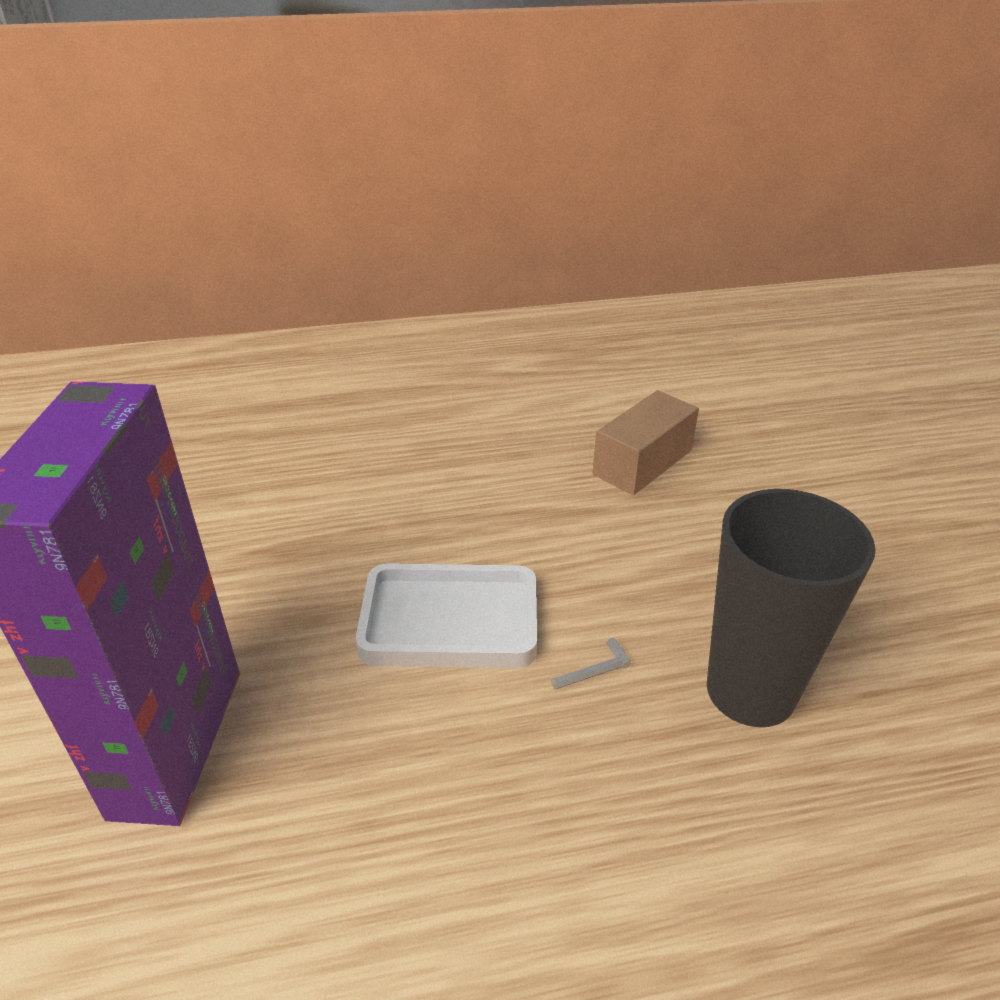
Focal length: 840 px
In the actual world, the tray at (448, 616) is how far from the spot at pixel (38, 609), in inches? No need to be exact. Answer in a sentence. The segment joining the tray at (448, 616) and the spot at pixel (38, 609) has a length of 9 in.
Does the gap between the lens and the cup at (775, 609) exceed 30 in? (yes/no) No
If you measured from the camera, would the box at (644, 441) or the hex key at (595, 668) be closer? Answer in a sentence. Looking at the box at (644, 441) and the hex key at (595, 668), what sits nearer the lens is the hex key.
